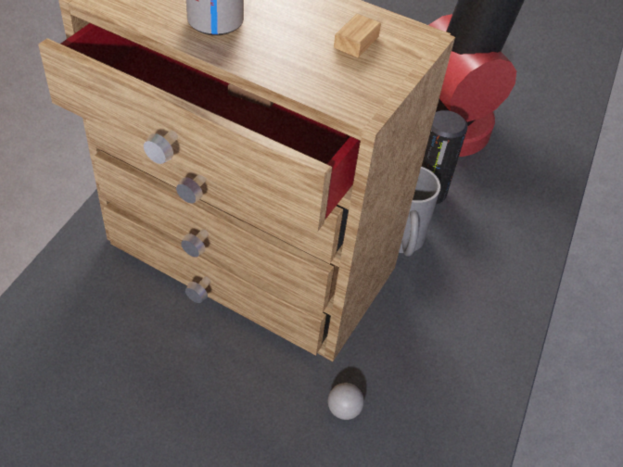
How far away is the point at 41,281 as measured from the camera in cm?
92.1

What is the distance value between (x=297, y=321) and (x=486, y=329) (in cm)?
24.9

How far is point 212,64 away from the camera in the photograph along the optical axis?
2.153 ft

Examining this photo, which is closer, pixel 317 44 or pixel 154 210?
pixel 317 44

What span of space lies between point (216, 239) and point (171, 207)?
6.3 cm

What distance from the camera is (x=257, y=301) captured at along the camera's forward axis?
85.6cm

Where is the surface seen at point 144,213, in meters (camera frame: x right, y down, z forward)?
(-0.194, -0.023, 0.858)

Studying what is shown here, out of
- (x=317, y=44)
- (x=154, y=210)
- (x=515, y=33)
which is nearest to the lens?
(x=317, y=44)

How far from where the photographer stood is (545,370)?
1.63 metres

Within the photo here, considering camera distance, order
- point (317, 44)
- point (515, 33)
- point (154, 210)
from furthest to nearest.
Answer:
point (515, 33), point (154, 210), point (317, 44)

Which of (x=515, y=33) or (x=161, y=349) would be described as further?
(x=515, y=33)

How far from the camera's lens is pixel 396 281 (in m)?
0.96

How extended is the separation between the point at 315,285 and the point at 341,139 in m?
0.16

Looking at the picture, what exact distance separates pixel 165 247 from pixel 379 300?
0.28 m

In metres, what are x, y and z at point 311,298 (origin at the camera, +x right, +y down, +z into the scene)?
(0.000, 0.070, 0.793)

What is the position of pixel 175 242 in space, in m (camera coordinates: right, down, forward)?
(-0.160, 0.010, 0.871)

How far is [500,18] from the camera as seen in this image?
98.4 cm

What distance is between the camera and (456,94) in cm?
103.1

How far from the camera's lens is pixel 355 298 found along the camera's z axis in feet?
2.74

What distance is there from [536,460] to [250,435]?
0.89 metres

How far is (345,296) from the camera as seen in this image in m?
0.78

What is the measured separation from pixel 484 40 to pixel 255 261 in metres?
0.46
